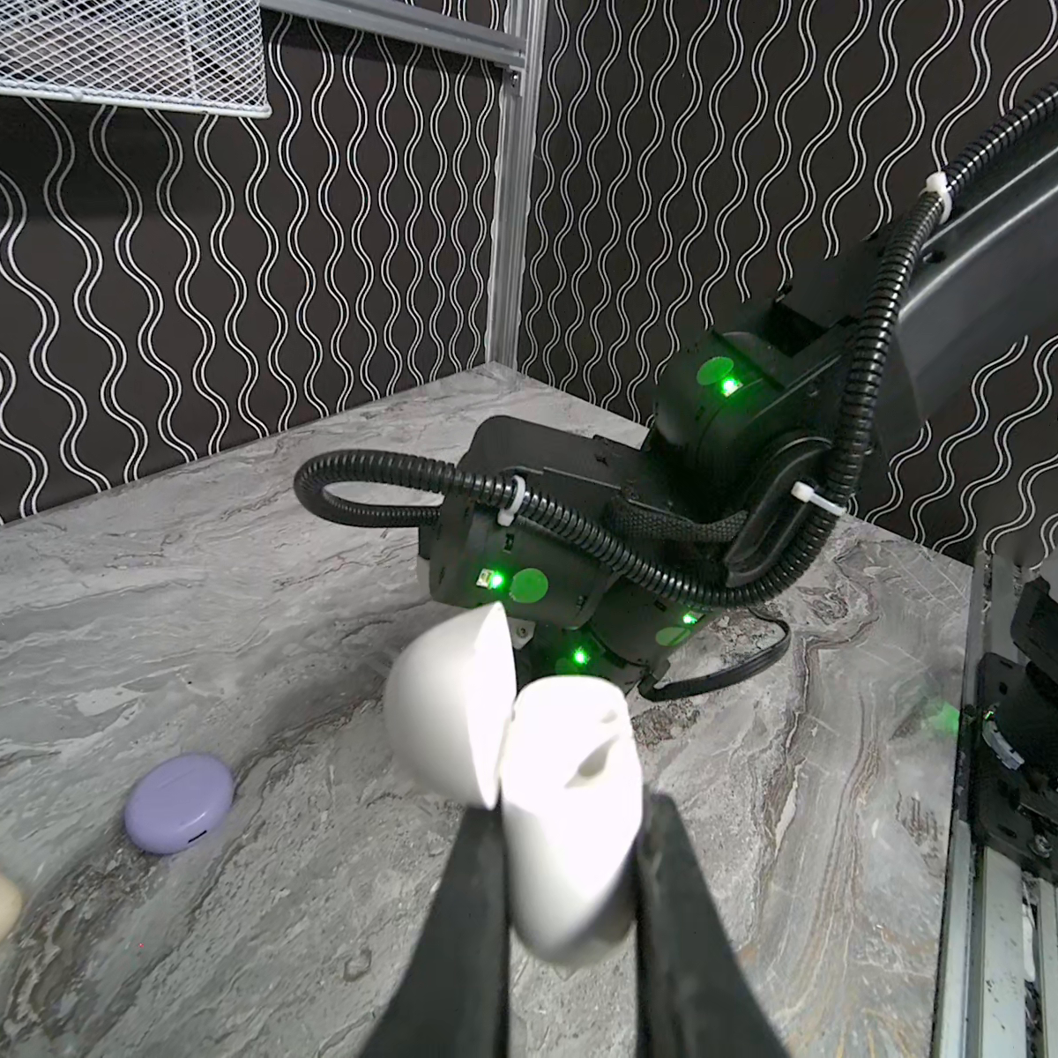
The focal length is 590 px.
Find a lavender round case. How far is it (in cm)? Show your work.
Location: (180, 799)
Endpoints: (155, 767), (200, 836)
Size in the image = √((200 − 155)² + (836 − 767)²) = 82 px
Actual size ≈ 4.7 cm
Depth = focal length × actual size / size in the image = 590 × 4.7 / 82 = 33.8 cm
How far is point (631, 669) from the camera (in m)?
0.271
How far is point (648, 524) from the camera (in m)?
0.216
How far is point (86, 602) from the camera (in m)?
0.439
